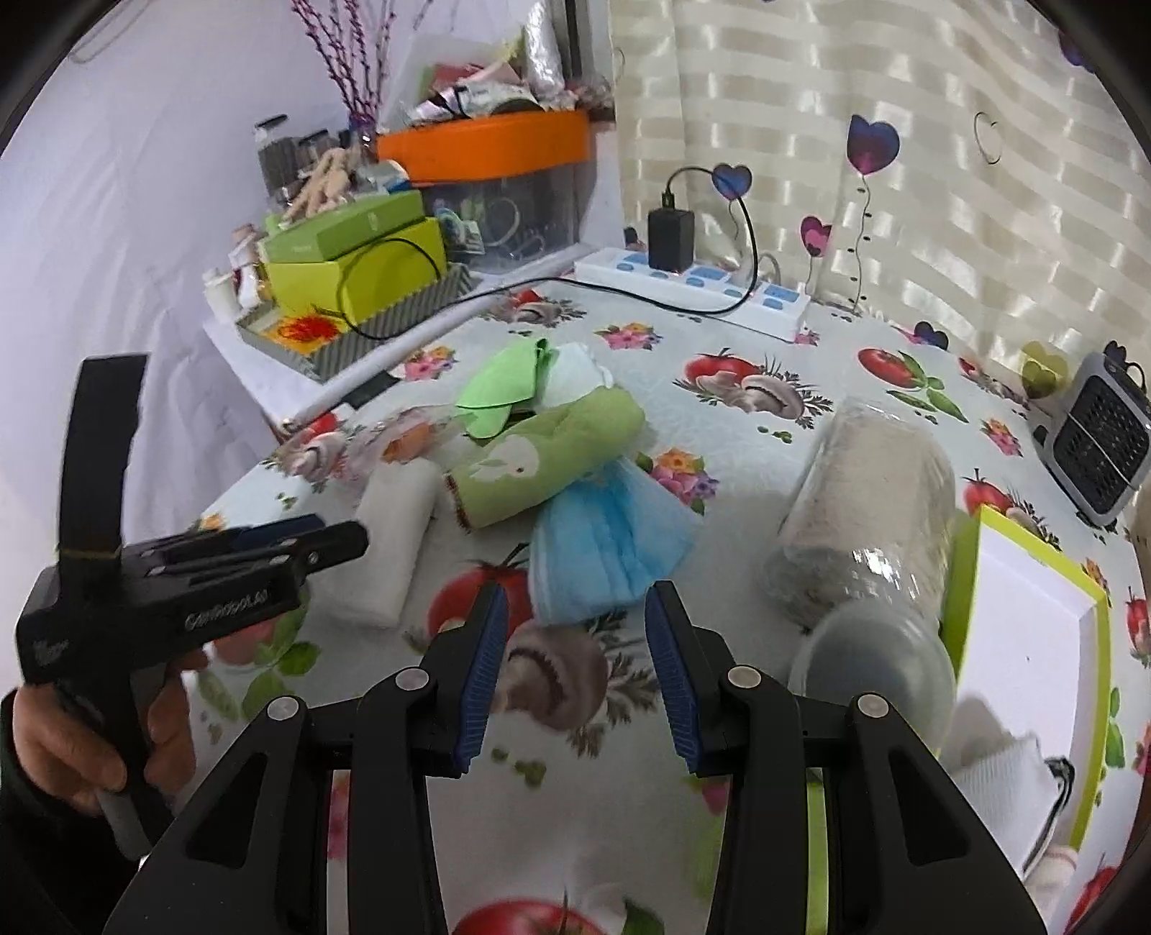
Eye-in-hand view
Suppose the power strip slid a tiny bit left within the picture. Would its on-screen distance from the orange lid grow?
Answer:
no
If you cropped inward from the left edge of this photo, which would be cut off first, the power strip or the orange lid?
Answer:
the orange lid
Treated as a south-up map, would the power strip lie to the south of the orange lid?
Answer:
no
